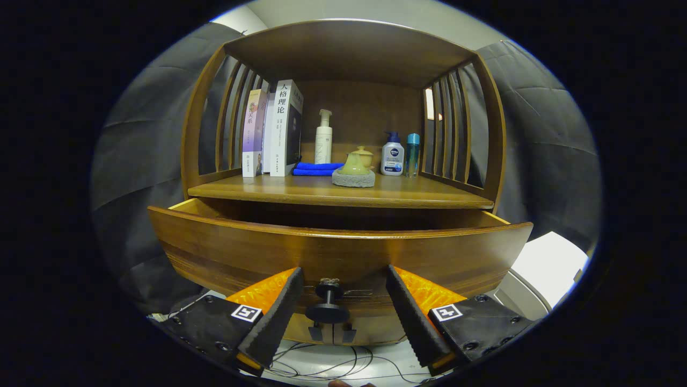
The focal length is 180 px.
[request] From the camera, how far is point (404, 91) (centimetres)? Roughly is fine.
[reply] around 47 cm
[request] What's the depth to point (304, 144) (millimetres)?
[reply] around 511 mm
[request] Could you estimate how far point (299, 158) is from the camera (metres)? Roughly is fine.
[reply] around 0.49 m
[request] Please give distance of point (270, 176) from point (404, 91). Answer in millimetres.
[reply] around 531 mm
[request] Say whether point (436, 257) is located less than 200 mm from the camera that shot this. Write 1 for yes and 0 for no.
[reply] 1
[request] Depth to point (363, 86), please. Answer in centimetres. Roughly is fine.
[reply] around 46 cm
